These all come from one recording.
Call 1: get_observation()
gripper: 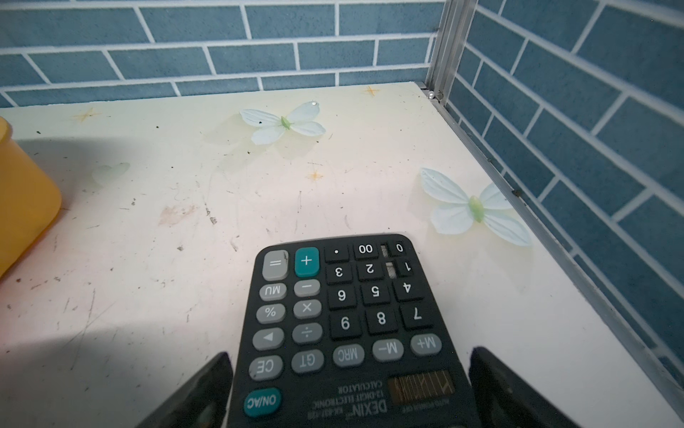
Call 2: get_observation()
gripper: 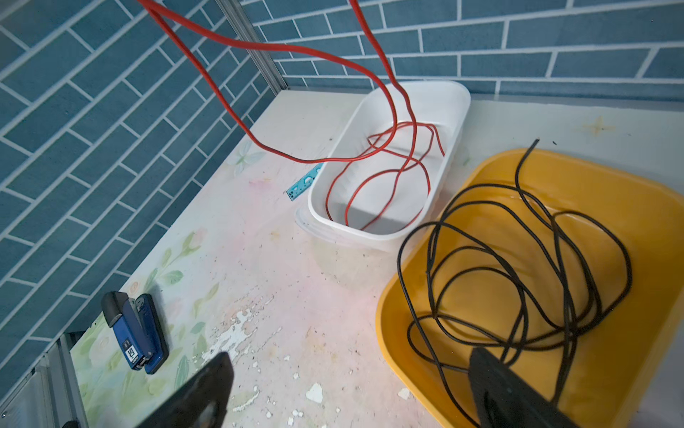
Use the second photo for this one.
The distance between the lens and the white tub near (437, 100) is 36.2cm.
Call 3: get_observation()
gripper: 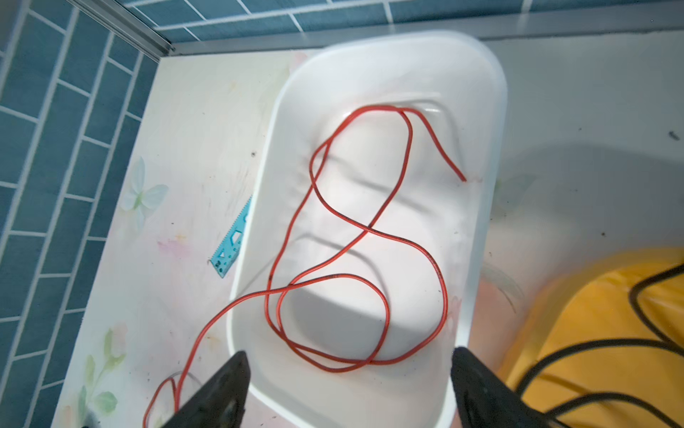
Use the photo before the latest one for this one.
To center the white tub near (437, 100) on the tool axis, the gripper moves 13.9cm right and 8.0cm up.
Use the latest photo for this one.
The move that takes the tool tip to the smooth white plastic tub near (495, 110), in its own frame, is 8.6cm right, 8.0cm up and 8.7cm forward.
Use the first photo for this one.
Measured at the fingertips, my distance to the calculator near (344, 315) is 4.9cm.
